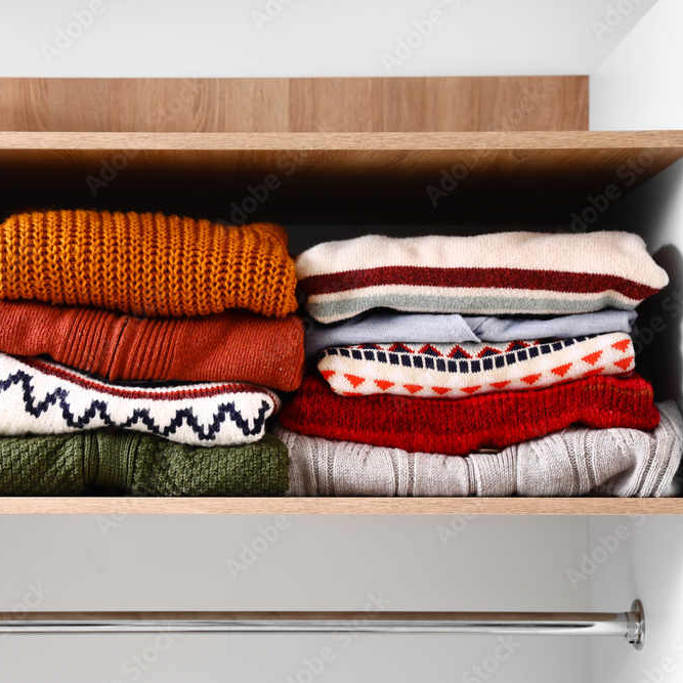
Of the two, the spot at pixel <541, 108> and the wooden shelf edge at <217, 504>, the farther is the spot at pixel <541, 108>.
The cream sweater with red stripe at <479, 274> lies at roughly ninety-one centimetres from the camera.
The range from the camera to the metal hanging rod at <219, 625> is ninety-nine centimetres.
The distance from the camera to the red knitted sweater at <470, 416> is ninety-two centimetres.
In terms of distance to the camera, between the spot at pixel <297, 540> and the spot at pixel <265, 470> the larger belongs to the spot at pixel <297, 540>.
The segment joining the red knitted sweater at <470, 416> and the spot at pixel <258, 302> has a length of twenty-three centimetres.
